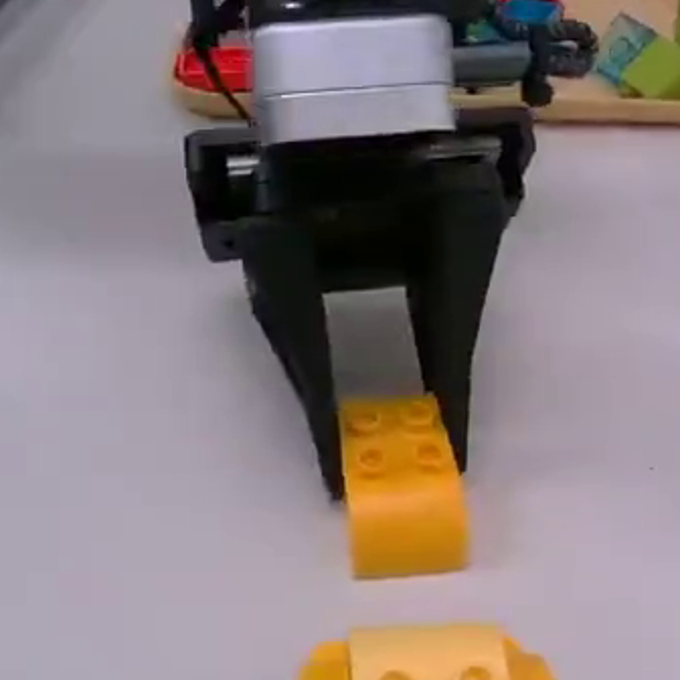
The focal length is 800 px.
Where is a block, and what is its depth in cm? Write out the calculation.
Location: (405, 511)
Opposite edges: (395, 399), (412, 574)
Size in the image = √((412 - 395)² + (574 - 399)²) = 176 px
True size ≈ 5.2 cm
Depth = focal length · true size / size in the image = 800 · 5.2 / 176 = 23.6 cm
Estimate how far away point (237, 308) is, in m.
0.306
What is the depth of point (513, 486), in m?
0.246
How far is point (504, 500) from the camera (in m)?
0.242
